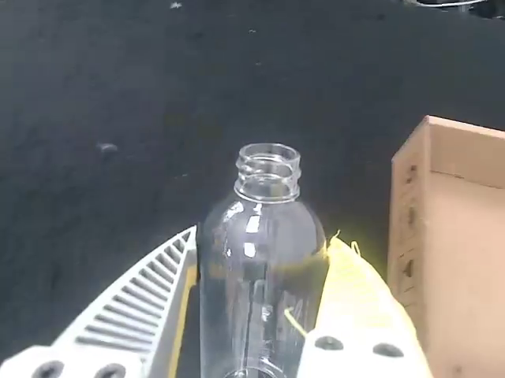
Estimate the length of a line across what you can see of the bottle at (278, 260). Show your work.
Physical size ≈ 4.2 cm
Opposite edges: (198, 262), (325, 259)
Size in the image = √((325 - 198)² + (262 - 259)²) = 127 px
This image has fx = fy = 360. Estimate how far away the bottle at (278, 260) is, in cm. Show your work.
Depth = focal length × physical size / size in the image = 360 × 4.2 / 127 = 11.9 cm
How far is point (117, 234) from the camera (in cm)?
23.9
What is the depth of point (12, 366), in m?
0.068
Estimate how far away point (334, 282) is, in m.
0.104
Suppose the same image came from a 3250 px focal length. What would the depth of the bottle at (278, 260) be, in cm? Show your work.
Depth = focal length × physical size / size in the image = 3250 × 4.2 / 127 = 107.5 cm
